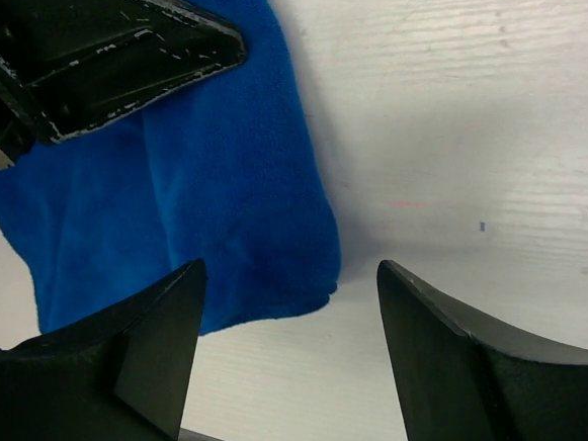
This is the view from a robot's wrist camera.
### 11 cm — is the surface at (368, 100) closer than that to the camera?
No

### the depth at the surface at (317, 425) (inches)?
Approx. 9.2 in

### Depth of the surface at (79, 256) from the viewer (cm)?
Approx. 23.3 cm

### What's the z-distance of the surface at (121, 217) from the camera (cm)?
Approx. 22.0 cm

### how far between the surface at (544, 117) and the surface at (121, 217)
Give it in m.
Approx. 0.207 m

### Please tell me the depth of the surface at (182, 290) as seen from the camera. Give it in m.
Approx. 0.118 m

